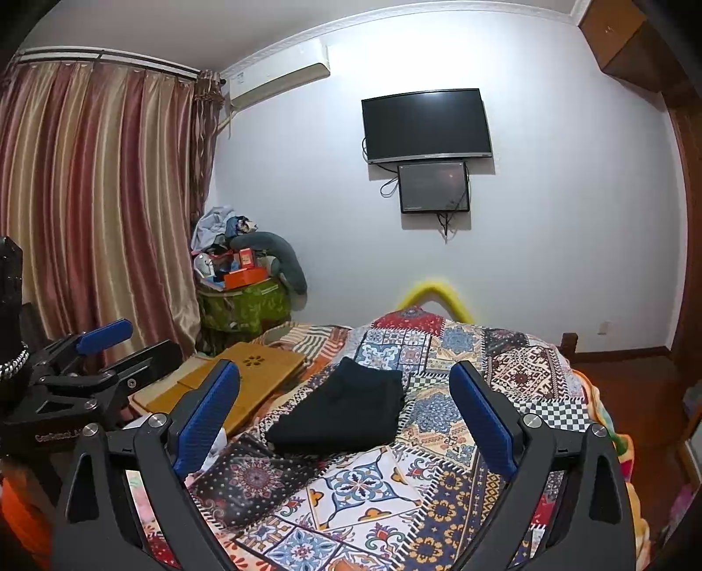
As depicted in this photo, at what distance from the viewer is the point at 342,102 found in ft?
4.741

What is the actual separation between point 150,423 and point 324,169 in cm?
176.0

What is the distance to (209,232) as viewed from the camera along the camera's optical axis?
5.984 ft

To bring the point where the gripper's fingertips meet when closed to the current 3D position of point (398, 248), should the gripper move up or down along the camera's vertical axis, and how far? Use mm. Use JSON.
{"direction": "up", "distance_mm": 291}

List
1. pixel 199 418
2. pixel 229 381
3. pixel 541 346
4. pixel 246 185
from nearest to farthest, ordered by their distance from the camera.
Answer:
1. pixel 199 418
2. pixel 229 381
3. pixel 541 346
4. pixel 246 185

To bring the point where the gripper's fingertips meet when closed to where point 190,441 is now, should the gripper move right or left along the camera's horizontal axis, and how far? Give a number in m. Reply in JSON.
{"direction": "left", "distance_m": 0.051}

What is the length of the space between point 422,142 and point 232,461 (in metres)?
1.580

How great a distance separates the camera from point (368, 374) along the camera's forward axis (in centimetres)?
69.4

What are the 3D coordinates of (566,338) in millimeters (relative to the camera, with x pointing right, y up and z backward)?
(871, -186, -783)

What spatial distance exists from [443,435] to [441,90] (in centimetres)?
161.9

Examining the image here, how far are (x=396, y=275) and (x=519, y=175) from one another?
0.970 meters

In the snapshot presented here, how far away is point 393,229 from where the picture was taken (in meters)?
1.559

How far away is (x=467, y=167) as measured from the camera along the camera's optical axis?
128.8 cm

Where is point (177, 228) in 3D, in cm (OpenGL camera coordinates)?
(-114.2, 43.2, -158.9)

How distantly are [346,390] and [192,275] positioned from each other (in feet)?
5.007

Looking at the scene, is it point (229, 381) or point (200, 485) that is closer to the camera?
point (229, 381)

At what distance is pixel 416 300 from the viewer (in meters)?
1.604

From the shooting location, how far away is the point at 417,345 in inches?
30.68

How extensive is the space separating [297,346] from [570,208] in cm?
164.6

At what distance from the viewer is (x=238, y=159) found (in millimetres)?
1843

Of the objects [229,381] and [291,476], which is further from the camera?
[291,476]

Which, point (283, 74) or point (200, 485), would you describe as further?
point (283, 74)

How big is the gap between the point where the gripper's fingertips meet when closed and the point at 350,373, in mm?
601

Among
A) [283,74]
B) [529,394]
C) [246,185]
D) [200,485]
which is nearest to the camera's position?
[200,485]

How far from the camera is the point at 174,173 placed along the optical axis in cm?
152.1

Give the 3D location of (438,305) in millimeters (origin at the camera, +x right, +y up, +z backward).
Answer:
(567, -88, -1558)

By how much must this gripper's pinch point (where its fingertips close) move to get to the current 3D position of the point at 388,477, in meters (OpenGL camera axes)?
(0.065, -0.240, -0.202)
